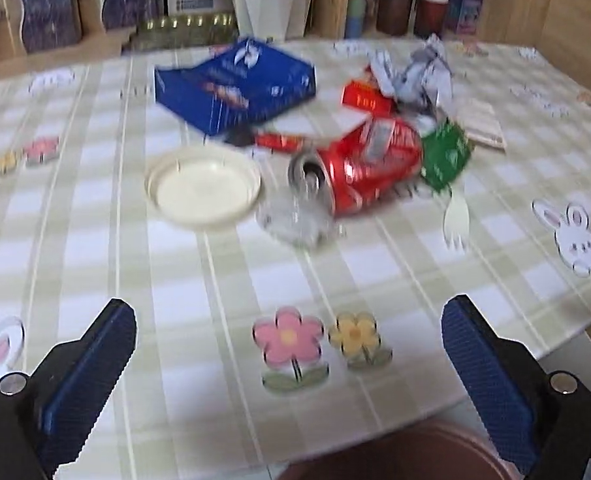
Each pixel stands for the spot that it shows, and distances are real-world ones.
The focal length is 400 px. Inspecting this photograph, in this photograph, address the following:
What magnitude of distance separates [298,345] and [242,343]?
33 millimetres

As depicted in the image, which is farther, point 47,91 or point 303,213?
point 47,91

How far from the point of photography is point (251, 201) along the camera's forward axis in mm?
307

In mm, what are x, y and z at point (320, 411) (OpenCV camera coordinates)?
(14, 93, 205)

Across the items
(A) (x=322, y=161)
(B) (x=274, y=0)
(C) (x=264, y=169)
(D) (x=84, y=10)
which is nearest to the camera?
(A) (x=322, y=161)

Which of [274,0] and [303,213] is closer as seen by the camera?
[303,213]

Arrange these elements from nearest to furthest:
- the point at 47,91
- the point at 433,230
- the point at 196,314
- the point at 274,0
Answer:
the point at 196,314 < the point at 433,230 < the point at 47,91 < the point at 274,0

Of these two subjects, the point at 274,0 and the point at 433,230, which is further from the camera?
the point at 274,0

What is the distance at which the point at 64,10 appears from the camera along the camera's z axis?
57.0 cm

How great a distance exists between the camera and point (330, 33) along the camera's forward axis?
2.099ft

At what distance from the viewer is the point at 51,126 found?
0.374 meters

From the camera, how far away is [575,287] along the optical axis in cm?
26.9

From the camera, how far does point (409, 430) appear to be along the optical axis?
0.349 meters

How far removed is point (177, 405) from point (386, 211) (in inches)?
8.37

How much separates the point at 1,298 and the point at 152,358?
12.5cm

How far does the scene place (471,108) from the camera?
43.7cm

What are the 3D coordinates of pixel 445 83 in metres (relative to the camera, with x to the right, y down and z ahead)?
(0.157, -0.158, 0.373)

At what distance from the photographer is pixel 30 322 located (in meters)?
0.219

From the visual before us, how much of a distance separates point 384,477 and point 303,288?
37.3 centimetres

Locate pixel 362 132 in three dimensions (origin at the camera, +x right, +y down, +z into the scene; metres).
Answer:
(0.056, -0.089, 0.325)

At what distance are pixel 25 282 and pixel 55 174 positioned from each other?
0.126 meters

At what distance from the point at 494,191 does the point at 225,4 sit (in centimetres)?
71.4

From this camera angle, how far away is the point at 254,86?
0.424m
